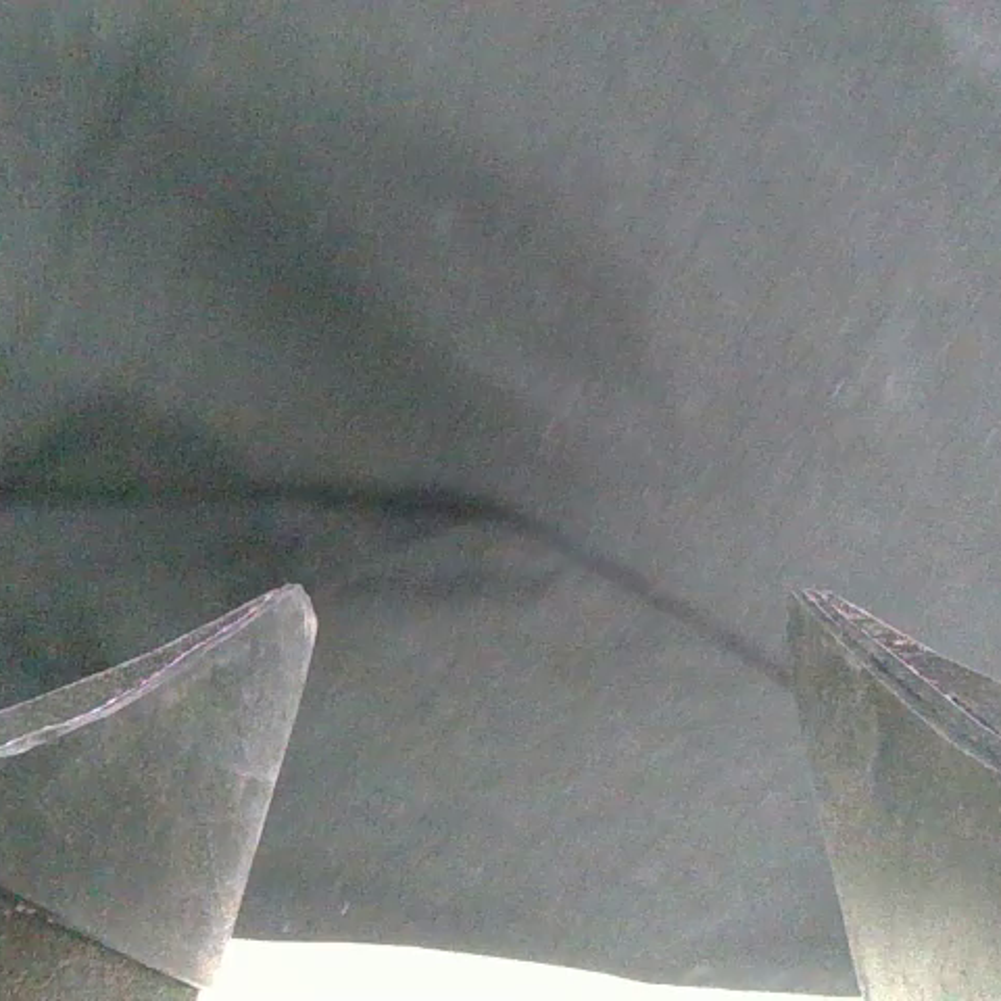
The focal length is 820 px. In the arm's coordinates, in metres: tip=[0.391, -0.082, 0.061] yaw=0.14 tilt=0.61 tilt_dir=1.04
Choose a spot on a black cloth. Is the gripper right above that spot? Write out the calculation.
Black cloth: at (603, 313)
Where the gripper would land: (485, 526)
Error right in the image ≈ 0.029 m
Error up in the image ≈ 0.045 m
Image right, in the arm's axes = (cos(yaw), sin(yaw)) = (cos(0.14), sin(0.14)) = (0.990, 0.140)
Image up, in the arm's axes = (-sin(yaw), cos(yaw)) = (-0.140, 0.990)
Move = error right × image right + error up × image up = 0.029 × (0.990, 0.140) + 0.045 × (-0.140, 0.990) = (0.022, 0.049) m
Goal = tip + move = (0.391, -0.082) + (0.022, 0.049) = (0.413, -0.033) m
Length of the move = √(0.022² + 0.049²) = 0.054 m
Lined up (within 0.02 m)? 0.054 ≥ 0.02, so no
